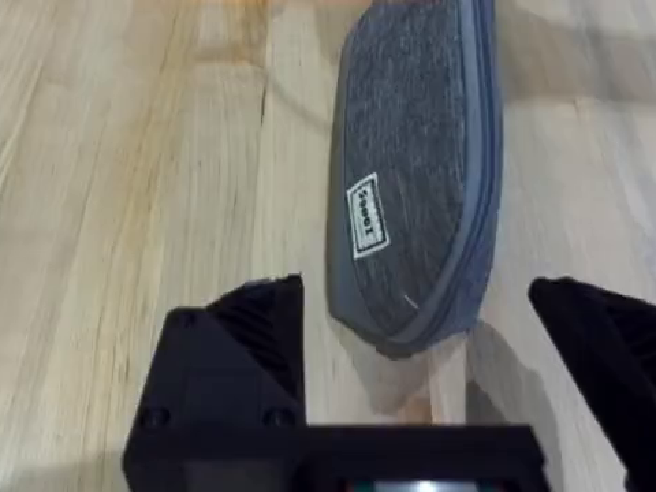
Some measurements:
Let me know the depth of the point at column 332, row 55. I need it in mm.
The point at column 332, row 55 sits about 337 mm away.
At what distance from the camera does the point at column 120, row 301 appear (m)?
Estimated at 0.244 m.
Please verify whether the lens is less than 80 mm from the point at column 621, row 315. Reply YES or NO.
NO
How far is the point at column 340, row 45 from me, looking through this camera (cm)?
34.2 cm from the camera.
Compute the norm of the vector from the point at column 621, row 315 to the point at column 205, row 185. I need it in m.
They're about 0.209 m apart.
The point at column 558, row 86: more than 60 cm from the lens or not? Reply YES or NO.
NO
